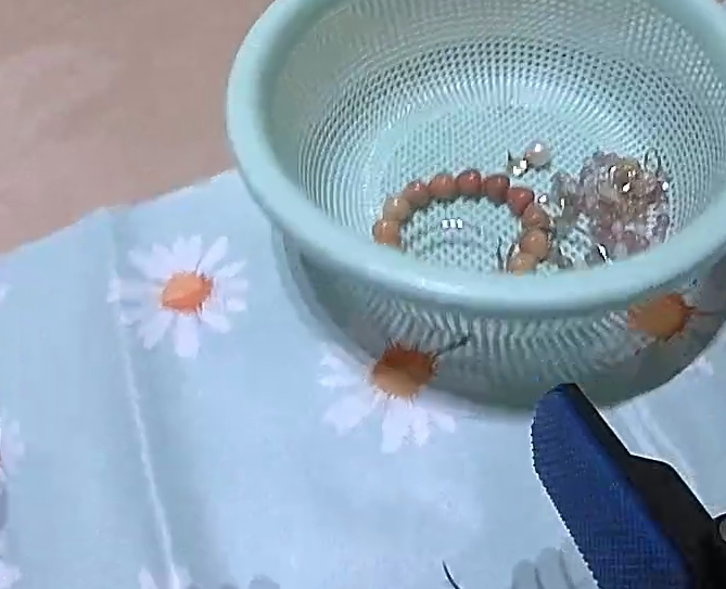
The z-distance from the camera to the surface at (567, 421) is 0.111 meters.
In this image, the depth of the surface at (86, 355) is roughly 0.268 meters.
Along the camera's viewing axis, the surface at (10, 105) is 0.397 meters out.
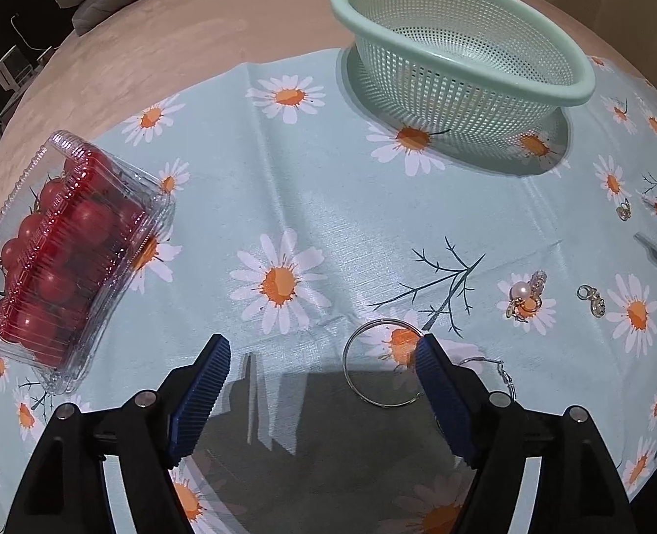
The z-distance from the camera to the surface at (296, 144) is 0.187 meters.
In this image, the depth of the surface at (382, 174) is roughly 0.176 meters.
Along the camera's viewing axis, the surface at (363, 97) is 0.203 meters out.
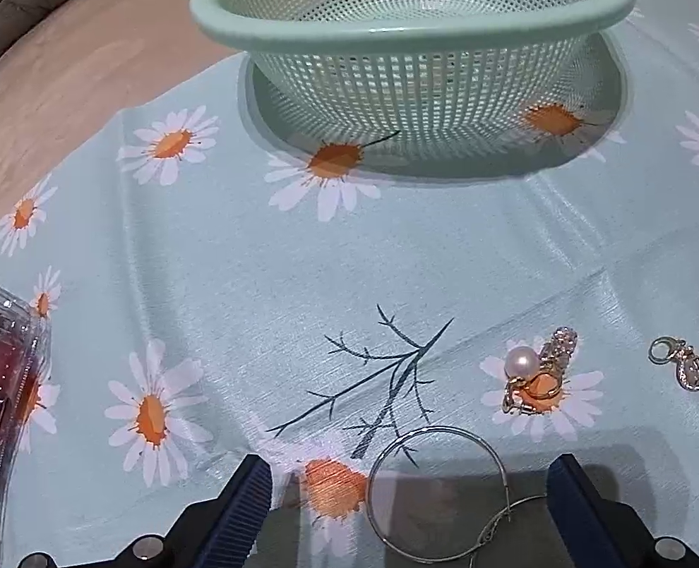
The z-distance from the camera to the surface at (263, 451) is 0.137 meters.
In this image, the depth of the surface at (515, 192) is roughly 0.165 meters.
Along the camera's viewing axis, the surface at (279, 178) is 0.190 meters out.
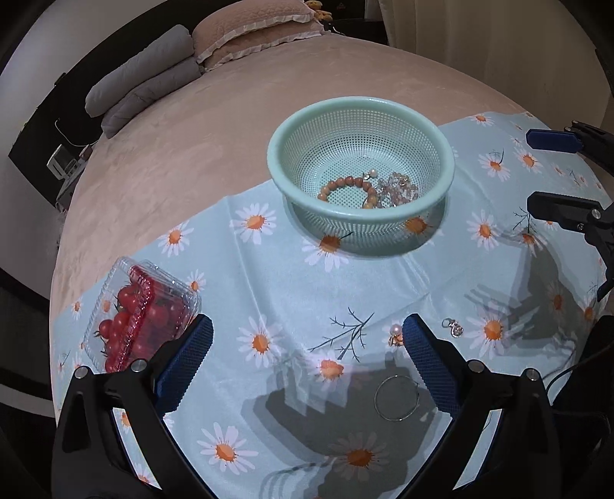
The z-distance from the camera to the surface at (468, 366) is 0.062 meters.
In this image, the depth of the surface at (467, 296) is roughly 0.209 meters.
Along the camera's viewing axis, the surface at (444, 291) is 0.218 meters out.
